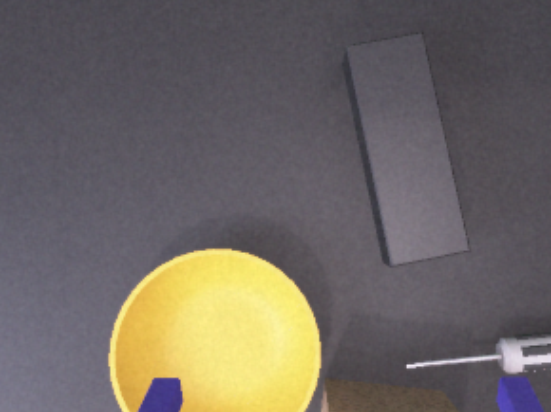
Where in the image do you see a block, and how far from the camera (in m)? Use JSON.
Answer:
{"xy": [403, 150], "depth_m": 0.283}

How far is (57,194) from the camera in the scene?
1.098 ft

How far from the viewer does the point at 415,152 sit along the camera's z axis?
28.2cm

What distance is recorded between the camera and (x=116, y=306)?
1.082 feet

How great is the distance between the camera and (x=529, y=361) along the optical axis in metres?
0.290

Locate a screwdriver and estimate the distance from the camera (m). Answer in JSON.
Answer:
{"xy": [546, 352], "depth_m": 0.288}

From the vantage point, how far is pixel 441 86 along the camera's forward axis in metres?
0.319

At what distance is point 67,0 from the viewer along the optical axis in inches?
13.32

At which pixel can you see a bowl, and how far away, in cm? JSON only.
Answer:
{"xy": [219, 352], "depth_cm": 32.0}
